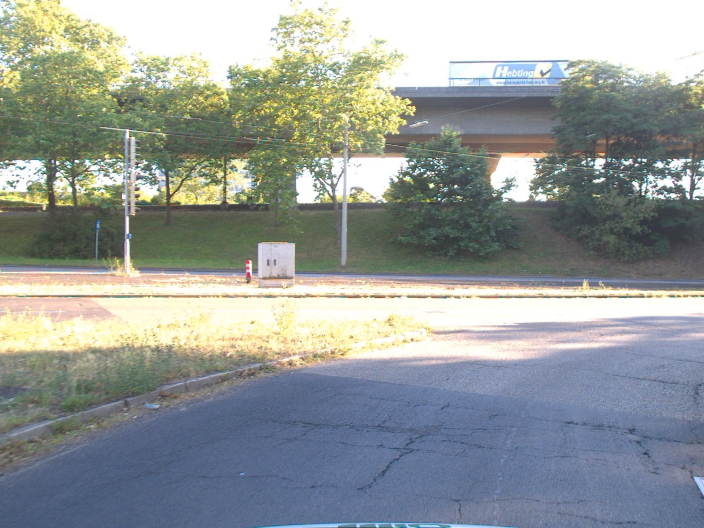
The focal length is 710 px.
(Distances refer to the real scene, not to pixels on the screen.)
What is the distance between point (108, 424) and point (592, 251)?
52170 millimetres

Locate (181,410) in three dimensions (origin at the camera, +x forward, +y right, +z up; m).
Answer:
(6.98, -1.67, -1.37)

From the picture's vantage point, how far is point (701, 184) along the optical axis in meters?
56.5

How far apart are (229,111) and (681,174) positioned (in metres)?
35.5

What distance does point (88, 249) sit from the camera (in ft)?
149

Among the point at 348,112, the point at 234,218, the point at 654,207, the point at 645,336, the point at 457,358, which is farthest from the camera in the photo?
the point at 234,218

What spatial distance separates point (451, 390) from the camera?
27.5 feet

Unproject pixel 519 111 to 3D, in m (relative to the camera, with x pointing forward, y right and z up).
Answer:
(66.09, 15.61, 13.55)

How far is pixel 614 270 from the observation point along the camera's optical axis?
5230 centimetres

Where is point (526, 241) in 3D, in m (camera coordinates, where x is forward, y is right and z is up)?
(55.07, 13.53, 1.69)

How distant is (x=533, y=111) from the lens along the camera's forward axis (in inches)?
2597

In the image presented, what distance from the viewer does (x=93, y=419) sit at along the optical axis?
6259mm

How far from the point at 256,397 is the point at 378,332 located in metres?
5.45

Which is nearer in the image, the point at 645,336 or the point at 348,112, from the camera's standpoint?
the point at 645,336

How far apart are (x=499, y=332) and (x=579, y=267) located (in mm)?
39646

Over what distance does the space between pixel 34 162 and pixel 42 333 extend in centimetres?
3459

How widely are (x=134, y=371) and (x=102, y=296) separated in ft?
41.5

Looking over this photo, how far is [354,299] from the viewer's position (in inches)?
876

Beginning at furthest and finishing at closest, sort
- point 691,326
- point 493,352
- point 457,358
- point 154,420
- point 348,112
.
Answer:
point 348,112 → point 691,326 → point 493,352 → point 457,358 → point 154,420

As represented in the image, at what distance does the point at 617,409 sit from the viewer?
7641mm

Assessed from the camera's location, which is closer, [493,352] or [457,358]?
[457,358]

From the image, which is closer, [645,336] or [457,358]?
[457,358]

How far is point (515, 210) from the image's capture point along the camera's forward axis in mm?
60241
